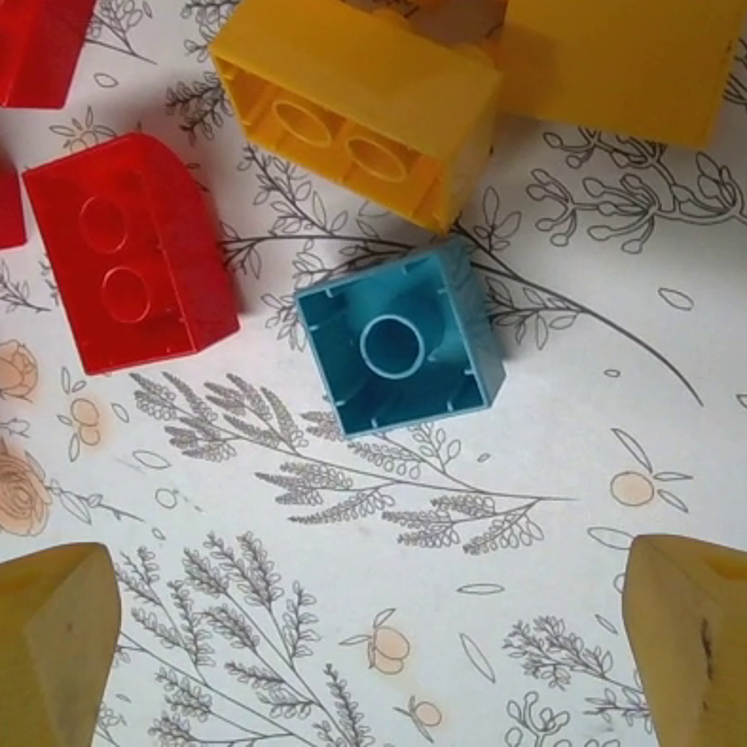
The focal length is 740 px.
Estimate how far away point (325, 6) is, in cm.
12.8
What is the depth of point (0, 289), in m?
0.20
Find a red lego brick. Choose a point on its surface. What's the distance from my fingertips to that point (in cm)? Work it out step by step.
Where the fingertips would meet: at (371, 573), depth ≈ 9.3 cm
Red lego brick: at (122, 211), depth ≈ 15.8 cm
Forward = object depth - fingertip depth = 15.8 - 9.3 = 6.5 cm
Right of the fingertips ≈ -5.2 cm
Down from the fingertips ≈ -5.3 cm
Total distance = sqrt(forward^2 + right^2 + down^2) = sqrt(6.5^2 + (-5.2)^2 + (-5.3)^2) = 9.9 cm
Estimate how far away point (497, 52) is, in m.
0.13
